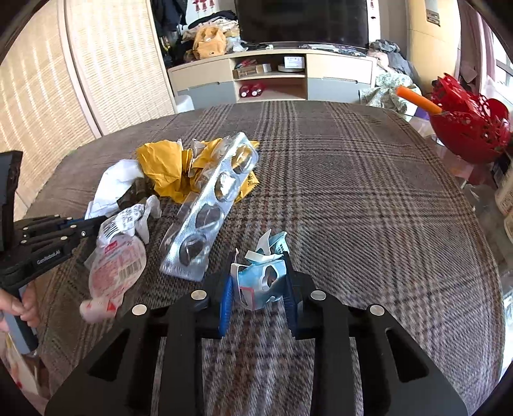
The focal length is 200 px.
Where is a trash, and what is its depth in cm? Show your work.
Position in the image: (259, 282)
Endpoints: (231, 266), (286, 273)
Size in pixels = √((286 − 231)² + (273 − 266)²) = 55 px
Real size ≈ 2.9 cm
Depth = focal length × real size / size in pixels = 200 × 2.9 / 55 = 10.5 cm
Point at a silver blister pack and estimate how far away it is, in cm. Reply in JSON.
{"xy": [188, 242], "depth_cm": 12.3}
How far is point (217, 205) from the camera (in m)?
0.136
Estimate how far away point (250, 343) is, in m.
0.101
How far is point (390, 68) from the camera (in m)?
0.914
